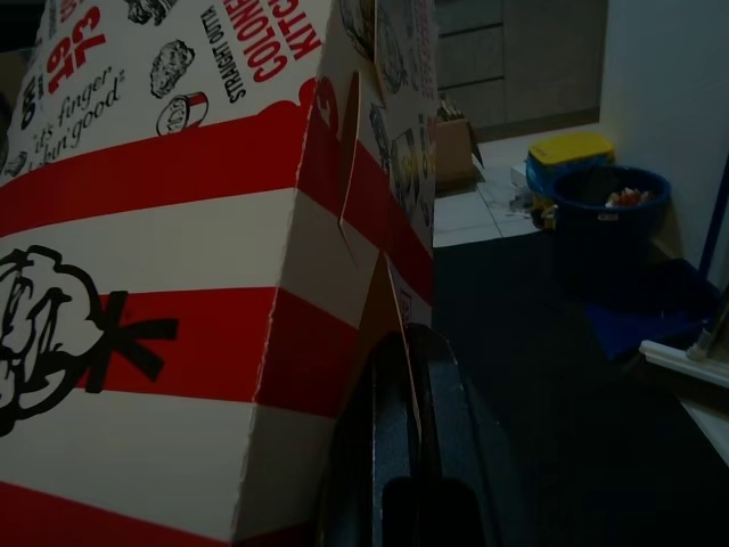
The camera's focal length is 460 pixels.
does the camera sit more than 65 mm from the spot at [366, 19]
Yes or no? Yes.
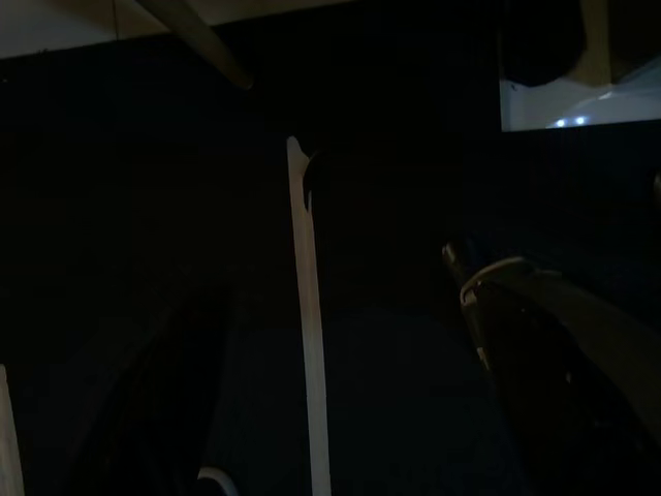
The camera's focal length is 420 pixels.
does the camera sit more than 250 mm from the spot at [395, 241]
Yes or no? Yes.
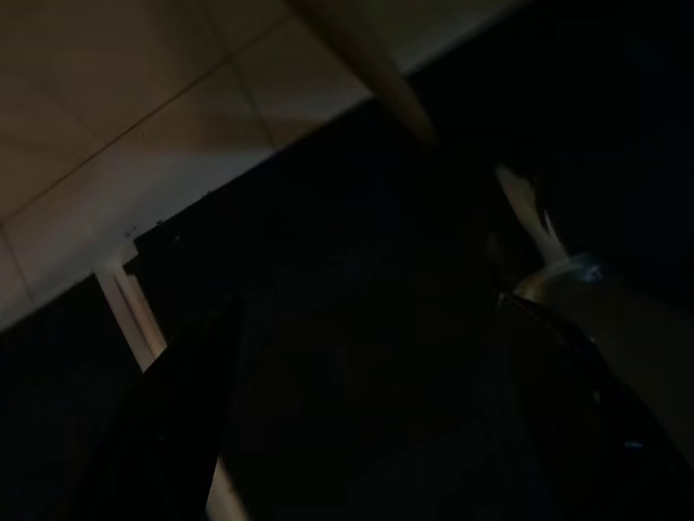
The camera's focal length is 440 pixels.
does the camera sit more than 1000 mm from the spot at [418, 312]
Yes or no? No.
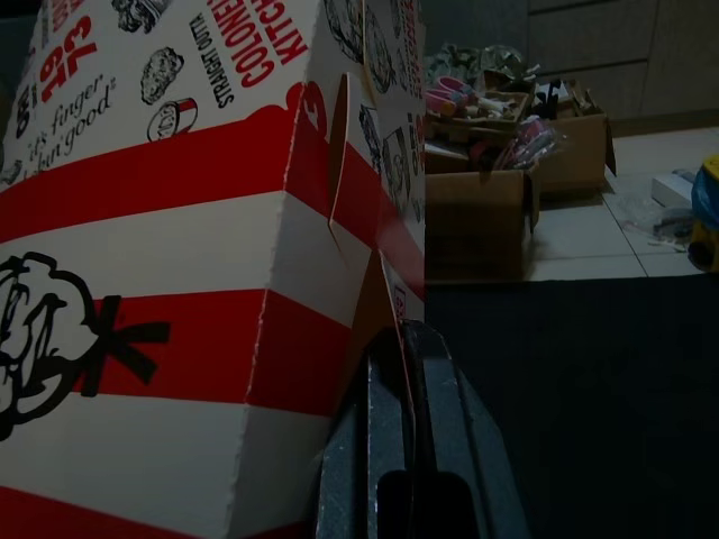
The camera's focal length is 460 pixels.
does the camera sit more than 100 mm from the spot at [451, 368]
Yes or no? No.
